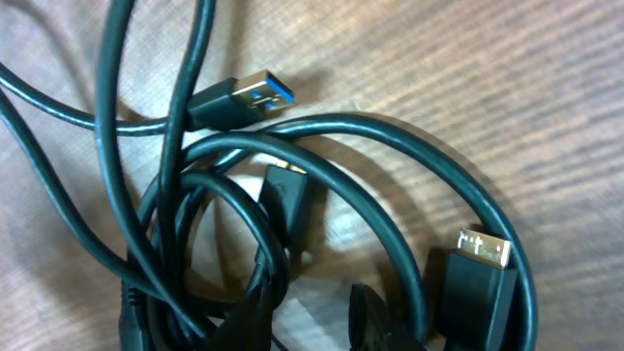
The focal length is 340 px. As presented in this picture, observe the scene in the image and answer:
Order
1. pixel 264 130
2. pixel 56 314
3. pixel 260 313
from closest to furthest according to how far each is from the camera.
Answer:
pixel 260 313
pixel 264 130
pixel 56 314

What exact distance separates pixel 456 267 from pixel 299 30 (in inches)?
3.13

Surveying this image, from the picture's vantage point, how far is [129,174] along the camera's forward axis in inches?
5.33

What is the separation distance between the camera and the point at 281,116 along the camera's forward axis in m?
0.11

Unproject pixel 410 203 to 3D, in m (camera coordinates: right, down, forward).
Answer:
(0.027, 0.008, 0.092)

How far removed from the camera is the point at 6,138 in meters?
0.17

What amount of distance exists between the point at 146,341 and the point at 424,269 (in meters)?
0.10

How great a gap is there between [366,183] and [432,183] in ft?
0.06

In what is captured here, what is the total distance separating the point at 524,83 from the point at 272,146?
0.06 meters

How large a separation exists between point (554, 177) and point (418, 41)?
0.05 metres

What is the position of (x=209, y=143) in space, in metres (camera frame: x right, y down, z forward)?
(-0.031, -0.010, 0.101)

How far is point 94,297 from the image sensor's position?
15.1 cm

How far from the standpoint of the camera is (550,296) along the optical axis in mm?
80

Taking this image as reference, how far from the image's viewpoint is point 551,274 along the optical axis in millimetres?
79

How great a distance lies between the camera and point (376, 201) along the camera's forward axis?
0.286 feet

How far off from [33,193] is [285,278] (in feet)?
0.49

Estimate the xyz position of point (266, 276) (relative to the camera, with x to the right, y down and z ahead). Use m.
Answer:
(-0.013, 0.029, 0.094)

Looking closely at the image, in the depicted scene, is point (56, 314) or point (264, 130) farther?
point (56, 314)

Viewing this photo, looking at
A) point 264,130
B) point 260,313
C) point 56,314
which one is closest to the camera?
point 260,313

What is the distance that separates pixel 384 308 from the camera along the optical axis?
76 millimetres

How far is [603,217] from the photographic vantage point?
7.4 cm

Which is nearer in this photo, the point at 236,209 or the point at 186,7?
the point at 236,209

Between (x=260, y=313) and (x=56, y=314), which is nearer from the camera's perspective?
(x=260, y=313)
